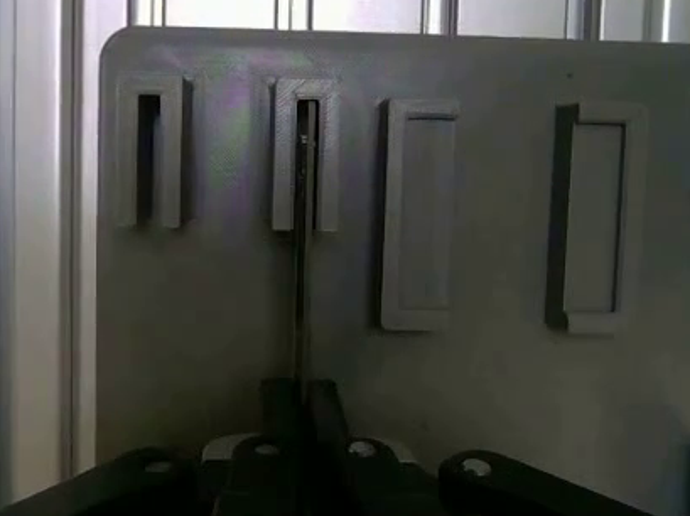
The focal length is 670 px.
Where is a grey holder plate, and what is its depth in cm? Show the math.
Location: (454, 134)
Edge pixels: (438, 460), (453, 38)
Size in the image = √((453 - 438)² + (460 - 38)²) = 422 px
Actual size ≈ 11.3 cm
Distance = focal length · actual size / size in the image = 670 · 11.3 / 422 = 17.9 cm
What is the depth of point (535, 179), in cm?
17.4
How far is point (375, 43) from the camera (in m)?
0.173
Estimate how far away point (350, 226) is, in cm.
17.4
